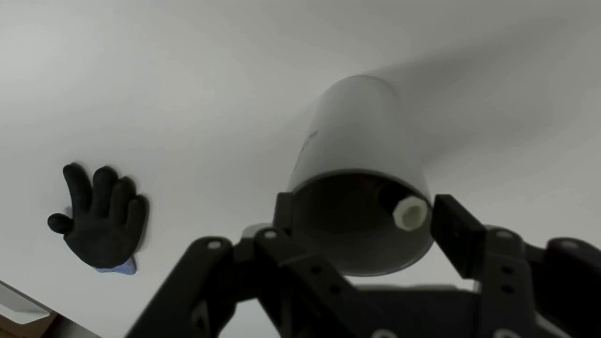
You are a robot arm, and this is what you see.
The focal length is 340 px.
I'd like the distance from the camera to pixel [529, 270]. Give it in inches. The depth is 4 in.
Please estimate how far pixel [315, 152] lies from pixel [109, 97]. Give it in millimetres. Looks like 226 mm.
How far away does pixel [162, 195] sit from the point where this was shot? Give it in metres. About 0.38 m from the camera.
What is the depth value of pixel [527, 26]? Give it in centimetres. The depth is 23 cm.
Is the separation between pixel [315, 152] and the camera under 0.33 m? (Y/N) Y
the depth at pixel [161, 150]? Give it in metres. It's about 0.34 m away.
